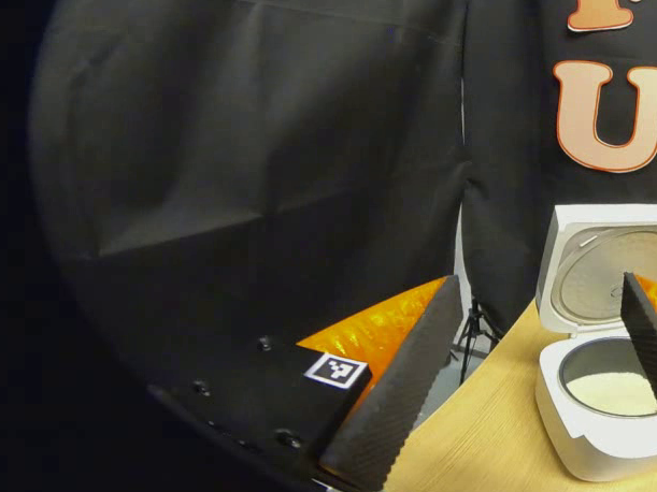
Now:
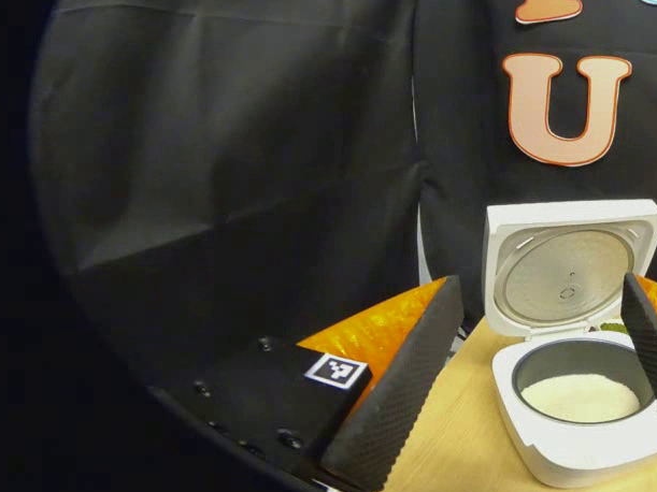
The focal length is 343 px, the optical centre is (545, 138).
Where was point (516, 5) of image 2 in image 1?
[568, 13]
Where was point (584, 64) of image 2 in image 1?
[634, 74]
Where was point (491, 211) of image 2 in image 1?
[559, 209]
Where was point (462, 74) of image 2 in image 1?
[513, 78]
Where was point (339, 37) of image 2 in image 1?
[395, 36]
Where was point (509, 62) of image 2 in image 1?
[559, 69]
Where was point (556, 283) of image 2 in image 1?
[608, 281]
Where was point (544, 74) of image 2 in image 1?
[594, 82]
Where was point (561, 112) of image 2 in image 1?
[609, 119]
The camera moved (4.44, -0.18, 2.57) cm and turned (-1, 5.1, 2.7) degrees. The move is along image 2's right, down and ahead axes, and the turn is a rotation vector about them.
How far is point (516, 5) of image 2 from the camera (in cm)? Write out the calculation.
In image 1: (568, 13)
Lens distortion: too large to triangulate
Estimated depth ≈ 85.3 cm
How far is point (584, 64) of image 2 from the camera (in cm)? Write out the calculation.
In image 1: (634, 74)
Lens distortion: too large to triangulate
Estimated depth ≈ 80.4 cm
